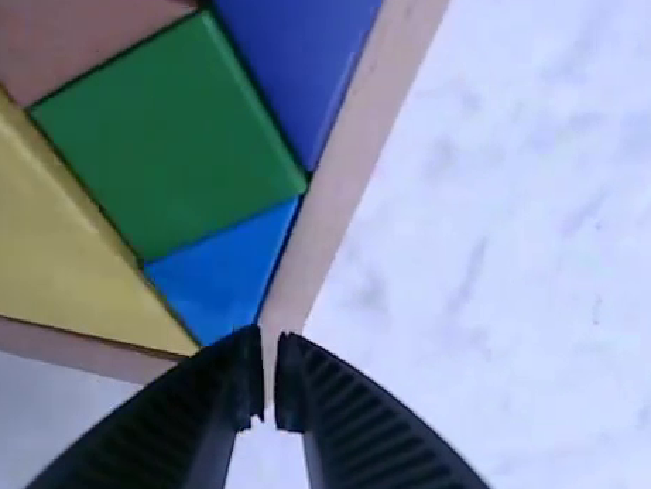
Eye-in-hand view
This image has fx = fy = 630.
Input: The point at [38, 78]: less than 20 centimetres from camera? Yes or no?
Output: Yes.
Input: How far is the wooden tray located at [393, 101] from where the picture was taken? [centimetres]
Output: 10.5 centimetres.
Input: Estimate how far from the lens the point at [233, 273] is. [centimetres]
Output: 12.4 centimetres.
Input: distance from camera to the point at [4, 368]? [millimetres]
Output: 151 millimetres.
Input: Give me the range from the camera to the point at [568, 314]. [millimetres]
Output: 142 millimetres.
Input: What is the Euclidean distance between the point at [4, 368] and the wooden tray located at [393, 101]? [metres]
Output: 0.113 metres.
